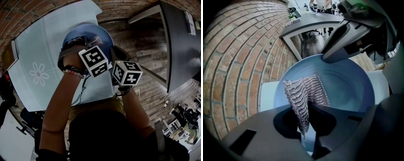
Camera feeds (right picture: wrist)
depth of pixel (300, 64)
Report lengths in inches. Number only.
4.7

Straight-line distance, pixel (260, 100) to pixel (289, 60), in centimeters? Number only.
50.0

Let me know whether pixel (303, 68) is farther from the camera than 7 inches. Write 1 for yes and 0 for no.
0

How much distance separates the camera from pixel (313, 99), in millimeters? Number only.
103

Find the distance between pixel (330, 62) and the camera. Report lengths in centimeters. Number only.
8.8

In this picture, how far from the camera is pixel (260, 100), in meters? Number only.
0.200

